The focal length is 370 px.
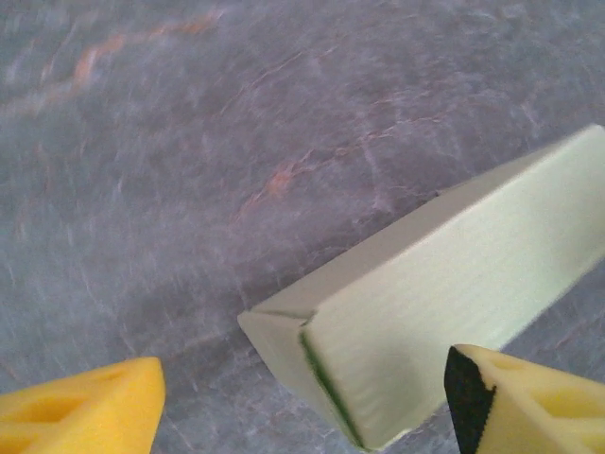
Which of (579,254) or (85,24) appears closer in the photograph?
(579,254)

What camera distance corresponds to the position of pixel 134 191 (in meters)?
0.18

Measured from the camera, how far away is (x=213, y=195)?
196mm

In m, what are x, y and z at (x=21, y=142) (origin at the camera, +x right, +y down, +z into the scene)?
(-0.129, -0.040, 0.172)

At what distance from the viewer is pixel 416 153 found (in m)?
0.24

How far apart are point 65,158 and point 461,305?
183 mm

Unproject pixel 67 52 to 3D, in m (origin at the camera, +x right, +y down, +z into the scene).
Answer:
(-0.115, -0.088, 0.184)

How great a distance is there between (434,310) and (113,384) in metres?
0.09

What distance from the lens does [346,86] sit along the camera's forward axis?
0.23m

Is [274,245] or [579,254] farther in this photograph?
[274,245]

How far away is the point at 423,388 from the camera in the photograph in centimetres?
10.8

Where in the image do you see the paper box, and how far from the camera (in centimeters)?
[454, 284], 11.7 centimeters

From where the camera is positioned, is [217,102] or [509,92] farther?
[509,92]

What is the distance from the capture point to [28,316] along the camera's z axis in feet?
0.53

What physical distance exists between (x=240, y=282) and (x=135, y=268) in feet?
0.17

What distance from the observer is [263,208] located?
0.20m

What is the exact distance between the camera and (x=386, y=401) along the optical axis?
0.10 m

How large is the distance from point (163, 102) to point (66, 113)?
0.05 metres
